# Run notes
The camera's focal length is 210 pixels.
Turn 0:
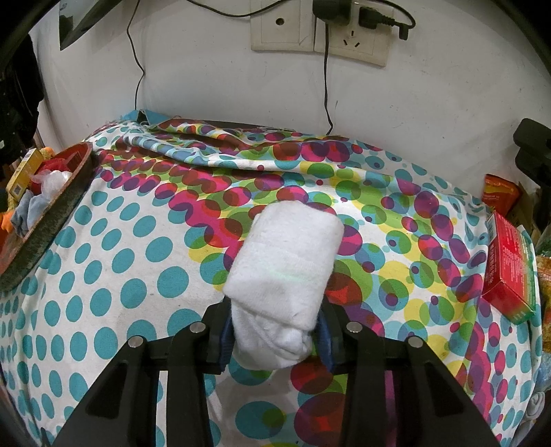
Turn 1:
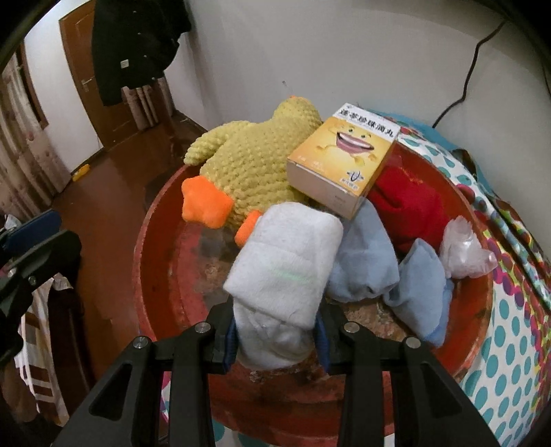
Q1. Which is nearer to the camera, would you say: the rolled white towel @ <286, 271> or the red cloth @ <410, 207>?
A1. The rolled white towel

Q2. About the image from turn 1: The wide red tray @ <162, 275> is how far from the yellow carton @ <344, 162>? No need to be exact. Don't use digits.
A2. Seventeen centimetres

